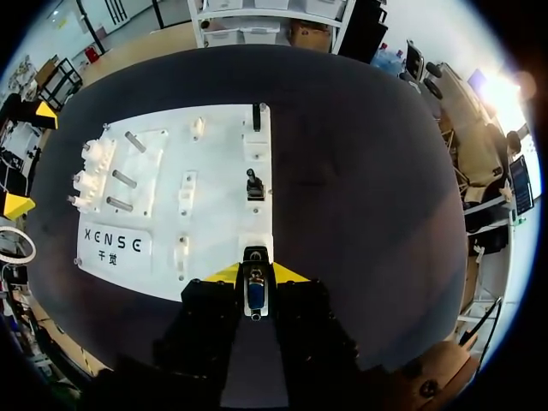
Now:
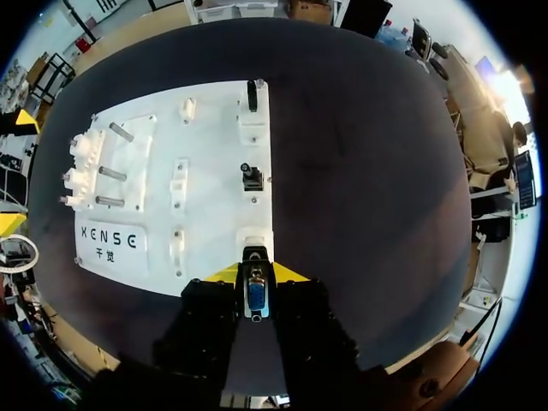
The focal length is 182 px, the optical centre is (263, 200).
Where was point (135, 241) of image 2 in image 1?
[140, 245]
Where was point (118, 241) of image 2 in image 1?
[122, 245]
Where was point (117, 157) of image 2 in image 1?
[128, 166]
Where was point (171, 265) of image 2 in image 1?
[174, 269]
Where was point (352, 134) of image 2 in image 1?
[345, 152]
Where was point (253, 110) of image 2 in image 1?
[257, 130]
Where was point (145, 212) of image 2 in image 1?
[153, 218]
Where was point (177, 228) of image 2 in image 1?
[183, 234]
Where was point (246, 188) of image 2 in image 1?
[249, 198]
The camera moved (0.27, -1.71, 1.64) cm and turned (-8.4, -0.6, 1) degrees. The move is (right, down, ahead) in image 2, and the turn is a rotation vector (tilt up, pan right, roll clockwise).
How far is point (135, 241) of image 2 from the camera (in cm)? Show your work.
In image 1: (140, 245)
Lens distortion: too large to triangulate
Depth ≈ 16.4 cm
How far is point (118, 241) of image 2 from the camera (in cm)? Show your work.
In image 1: (122, 245)
Lens distortion: too large to triangulate
Depth ≈ 16.3 cm
